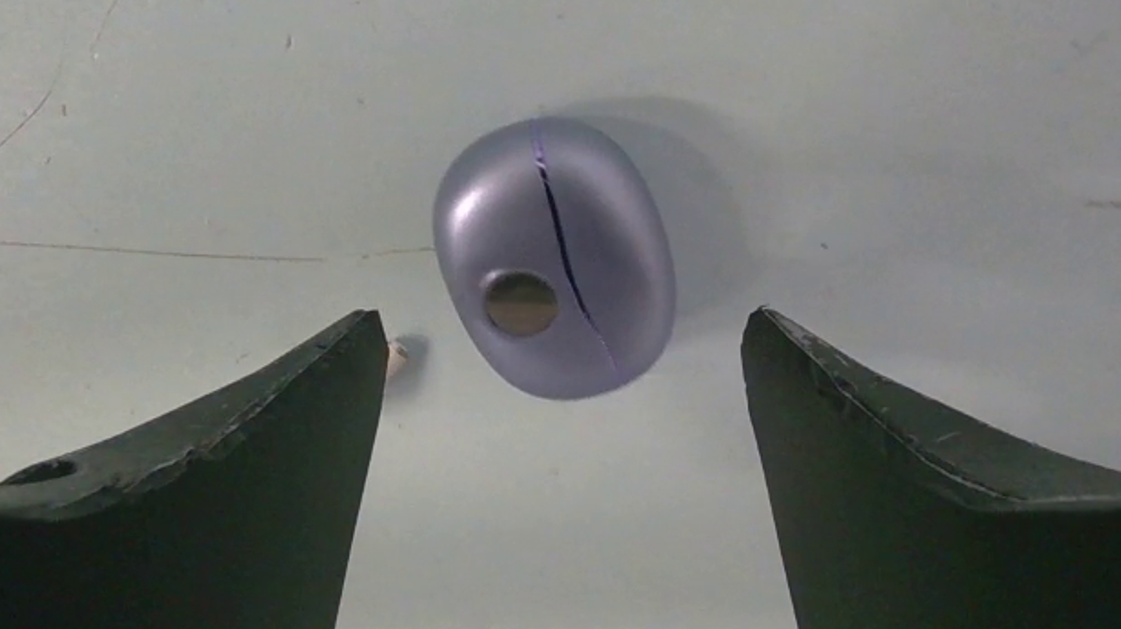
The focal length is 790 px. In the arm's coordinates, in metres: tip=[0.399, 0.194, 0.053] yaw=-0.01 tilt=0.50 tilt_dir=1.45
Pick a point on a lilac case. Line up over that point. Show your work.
Lilac case: pixel (545, 204)
Where the gripper would land: (559, 295)
Offset right in the picture ≈ -0.002 m
Offset up in the picture ≈ 0.019 m
Picture right, in the arm's axes = (cos(yaw), sin(yaw)) = (cos(-0.01), sin(-0.01)) = (1.000, -0.010)
Picture up, in the arm's axes = (-sin(yaw), cos(yaw)) = (0.010, 1.000)
Move = offset right × picture right + offset up × picture up = -0.002 × (1.000, -0.010) + 0.019 × (0.010, 1.000) = (-0.002, 0.019) m
Goal = tip + move = (0.399, 0.194) + (-0.002, 0.019) = (0.397, 0.213) m
Length of the move = √((-0.002)² + 0.019²) = 0.019 m
Lined up already (within 0.02 m)? 0.019 < 0.02, so yes
